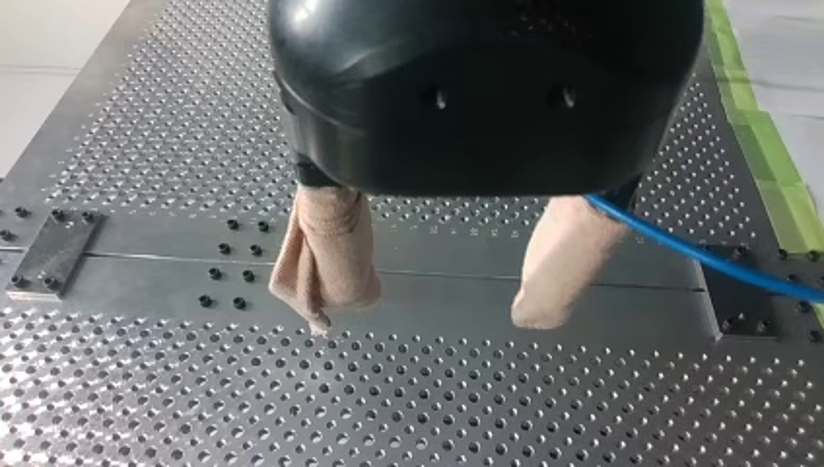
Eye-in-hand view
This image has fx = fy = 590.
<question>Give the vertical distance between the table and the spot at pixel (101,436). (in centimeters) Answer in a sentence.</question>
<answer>Its height is 0.0 cm.</answer>
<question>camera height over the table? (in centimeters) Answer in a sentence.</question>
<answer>It's 43.8 cm up.</answer>
